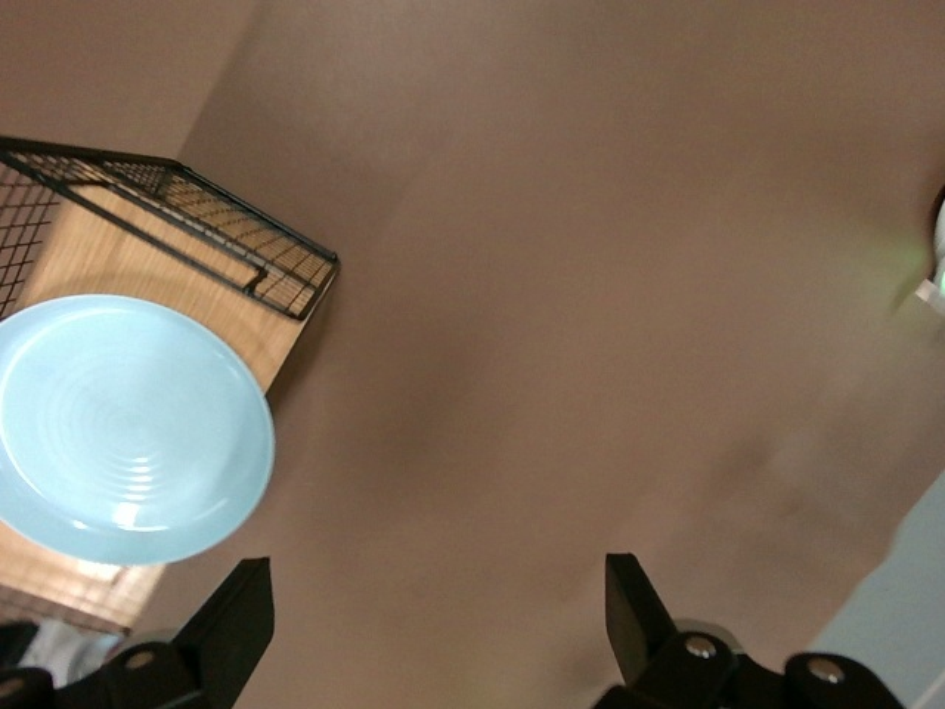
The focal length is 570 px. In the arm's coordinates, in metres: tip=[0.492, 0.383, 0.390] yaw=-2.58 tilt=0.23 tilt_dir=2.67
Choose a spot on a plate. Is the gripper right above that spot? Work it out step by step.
Plate: pixel (126, 429)
Where the gripper would land: (410, 293)
Gap right in the image ≈ -0.191 m
Gap up in the image ≈ -0.048 m
Image right, in the arm's axes = (cos(yaw), sin(yaw)) = (cos(-2.58), sin(-2.58)) = (-0.846, -0.533)
Image up, in the arm's axes = (-sin(yaw), cos(yaw)) = (0.533, -0.846)
Move = gap right × image right + gap up × image up = -0.191 × (-0.846, -0.533) + (-0.048) × (0.533, -0.846) = (0.136, 0.142) m
Target = tip + move = (0.492, 0.383) + (0.136, 0.142) = (0.628, 0.525) m
Length of the move = √(0.136² + 0.142²) = 0.197 m
Lined up (within 0.02 m)? 0.197 ≥ 0.02, so no
